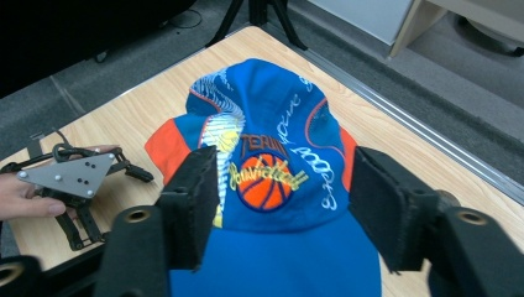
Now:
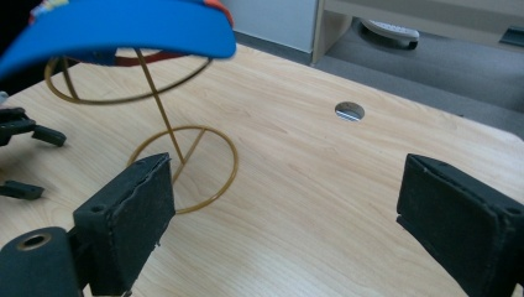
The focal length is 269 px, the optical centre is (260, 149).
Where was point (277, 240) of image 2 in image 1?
out of view
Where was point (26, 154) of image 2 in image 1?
[118, 184]
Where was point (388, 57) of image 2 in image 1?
[483, 63]
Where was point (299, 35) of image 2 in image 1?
[384, 23]
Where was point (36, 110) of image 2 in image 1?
[125, 129]
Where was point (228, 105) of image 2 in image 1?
hidden
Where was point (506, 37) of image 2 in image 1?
out of view
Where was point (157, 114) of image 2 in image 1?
hidden
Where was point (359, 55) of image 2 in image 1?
[447, 54]
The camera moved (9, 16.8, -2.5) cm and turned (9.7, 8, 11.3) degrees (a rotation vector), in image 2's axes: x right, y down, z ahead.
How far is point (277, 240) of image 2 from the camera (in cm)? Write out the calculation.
In image 1: out of view, so can't triangulate
Estimated depth ~ 30.8 cm
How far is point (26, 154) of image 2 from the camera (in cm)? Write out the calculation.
In image 1: (118, 184)
Lens distortion: small
With the camera's turn undone = (118, 184) rotated by (-9.7, -8, -11.3) degrees = (73, 273)
Shift in y = 273 - 154 = 119 px
Pixels from centre = 273 - 149 = 124 px
Depth = (focal length * move down - pixels from centre * move ahead) / shift = (269 * 16.8 - 124 * (-2.5)) / 119 = (4519.2 - (-310)) / 119 = 4829.2 / 119 = 40.6 cm
